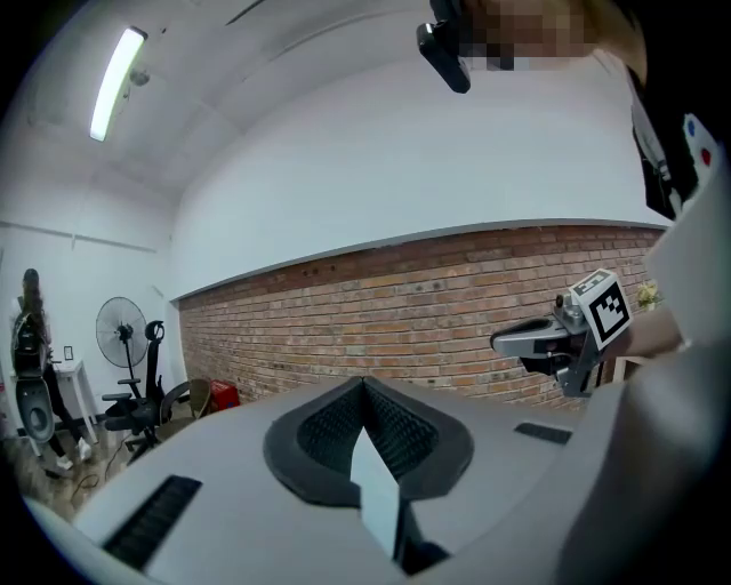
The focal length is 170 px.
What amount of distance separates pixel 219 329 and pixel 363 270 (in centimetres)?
148.6

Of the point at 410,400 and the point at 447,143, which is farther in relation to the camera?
the point at 447,143

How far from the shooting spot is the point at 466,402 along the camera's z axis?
67mm

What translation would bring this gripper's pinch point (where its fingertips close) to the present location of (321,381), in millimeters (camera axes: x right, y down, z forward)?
(-254, 477, 852)

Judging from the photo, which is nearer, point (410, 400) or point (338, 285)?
point (410, 400)

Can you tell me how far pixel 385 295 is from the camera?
871 mm

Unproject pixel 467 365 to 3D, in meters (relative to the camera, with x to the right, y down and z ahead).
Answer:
(0.511, 0.347, 0.722)

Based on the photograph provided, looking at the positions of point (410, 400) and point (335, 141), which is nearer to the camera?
point (410, 400)

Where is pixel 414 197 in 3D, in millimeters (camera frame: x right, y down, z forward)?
(235, -439, 702)

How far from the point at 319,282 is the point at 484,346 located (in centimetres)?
94.7

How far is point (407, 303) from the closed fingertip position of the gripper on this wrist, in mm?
757

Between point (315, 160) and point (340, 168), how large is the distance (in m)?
0.219

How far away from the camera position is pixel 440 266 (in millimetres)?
791

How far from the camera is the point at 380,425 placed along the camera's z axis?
0.084 meters

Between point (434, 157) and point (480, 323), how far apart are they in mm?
837

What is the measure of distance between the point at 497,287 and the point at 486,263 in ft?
0.419

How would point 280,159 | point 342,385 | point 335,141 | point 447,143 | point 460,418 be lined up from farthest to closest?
point 280,159 > point 335,141 > point 447,143 > point 342,385 > point 460,418

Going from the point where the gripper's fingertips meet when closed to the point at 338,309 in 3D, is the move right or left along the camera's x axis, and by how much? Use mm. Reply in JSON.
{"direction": "left", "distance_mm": 140}

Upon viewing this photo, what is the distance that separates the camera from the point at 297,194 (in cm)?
90.9

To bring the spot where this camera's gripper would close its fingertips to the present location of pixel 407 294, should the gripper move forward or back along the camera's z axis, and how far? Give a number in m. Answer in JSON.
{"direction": "forward", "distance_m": 0.727}

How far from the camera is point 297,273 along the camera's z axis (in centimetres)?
105.3

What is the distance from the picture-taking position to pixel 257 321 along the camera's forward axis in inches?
45.42

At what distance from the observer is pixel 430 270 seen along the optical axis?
806 millimetres

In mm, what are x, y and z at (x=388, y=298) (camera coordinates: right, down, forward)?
(136, 26, 866)

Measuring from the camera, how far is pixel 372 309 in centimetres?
88.9

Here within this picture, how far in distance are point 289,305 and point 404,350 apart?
2.467 ft

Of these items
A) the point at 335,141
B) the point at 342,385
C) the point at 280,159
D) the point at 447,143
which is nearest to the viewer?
the point at 342,385
